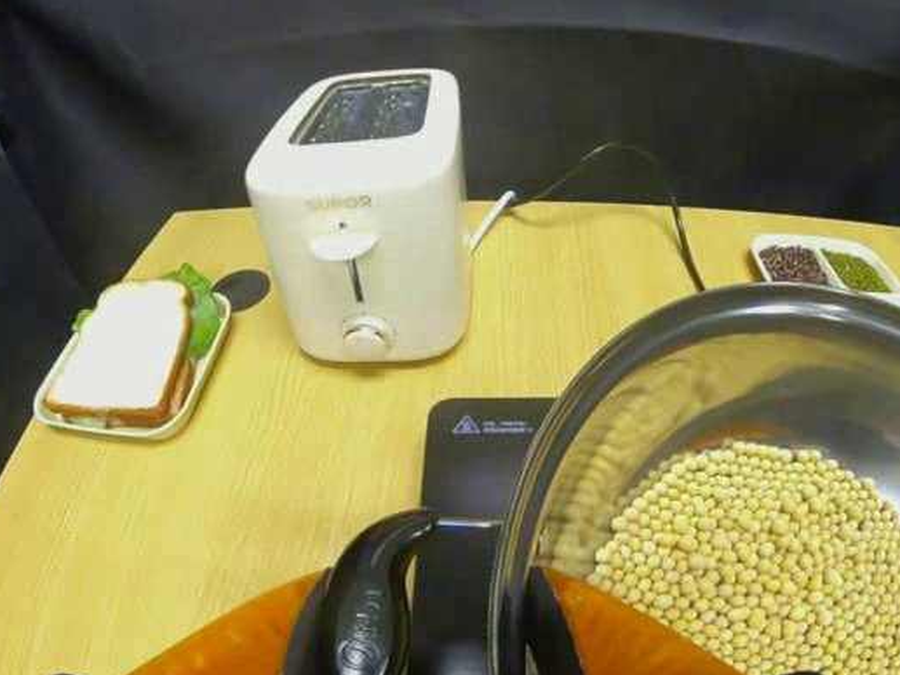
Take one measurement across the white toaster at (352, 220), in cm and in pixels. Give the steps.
Physical size: about 11.4 cm
Opposite edges: (260, 228), (464, 211)
Size in pixels = sqrt((464 - 260)^2 + (228 - 211)^2) = 205 px
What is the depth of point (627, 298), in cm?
42.1
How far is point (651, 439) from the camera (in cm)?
19.9
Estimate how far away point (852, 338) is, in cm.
18.3
